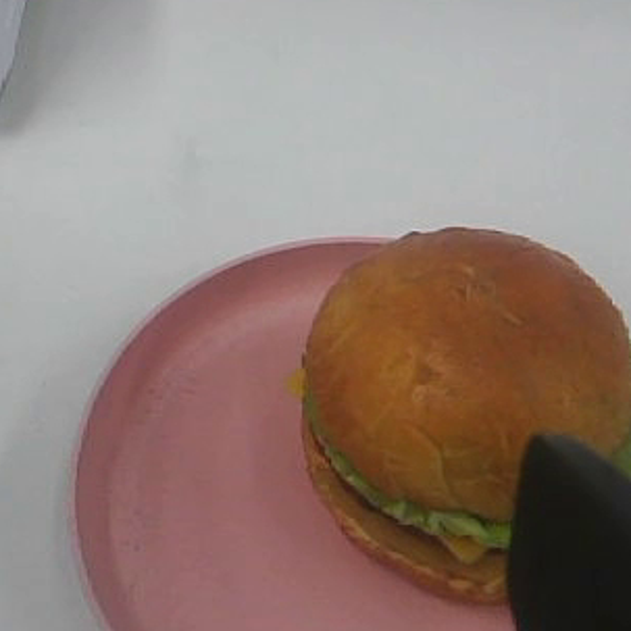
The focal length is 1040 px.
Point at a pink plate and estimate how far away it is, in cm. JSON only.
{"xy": [190, 561], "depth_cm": 36.8}
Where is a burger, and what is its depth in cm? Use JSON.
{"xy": [471, 402], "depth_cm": 30.5}
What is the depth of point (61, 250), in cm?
48.6
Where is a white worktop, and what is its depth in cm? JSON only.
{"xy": [377, 40], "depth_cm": 57.9}
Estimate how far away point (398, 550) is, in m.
0.346
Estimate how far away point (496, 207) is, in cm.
48.4
